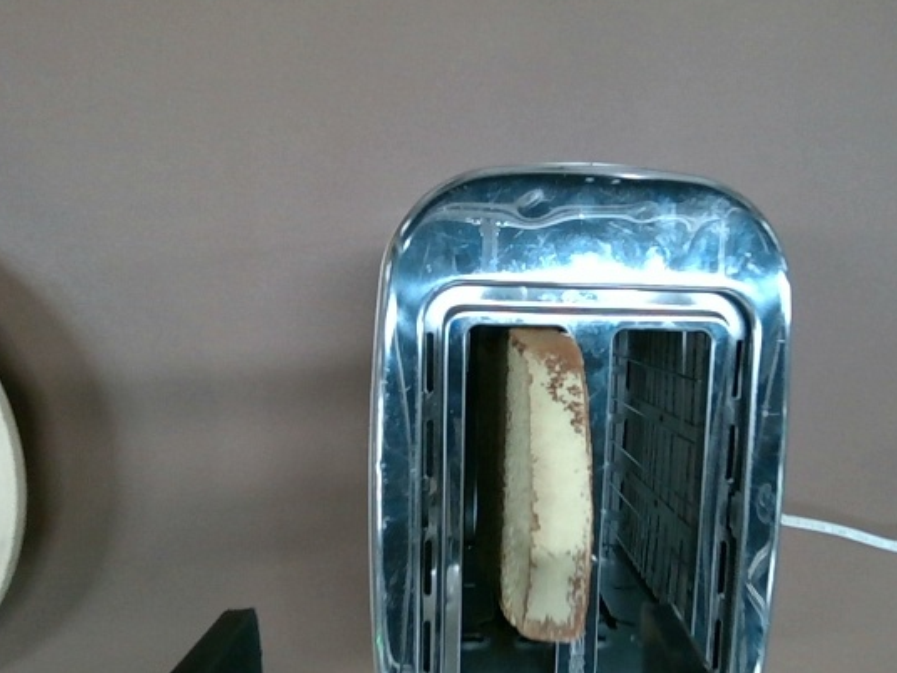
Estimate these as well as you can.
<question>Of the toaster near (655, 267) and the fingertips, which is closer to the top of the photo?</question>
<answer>the toaster near (655, 267)</answer>
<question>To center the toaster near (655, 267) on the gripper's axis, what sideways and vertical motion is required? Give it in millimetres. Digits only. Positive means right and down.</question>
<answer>(+68, -92)</answer>
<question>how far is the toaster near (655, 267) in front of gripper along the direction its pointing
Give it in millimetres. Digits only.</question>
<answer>73</answer>
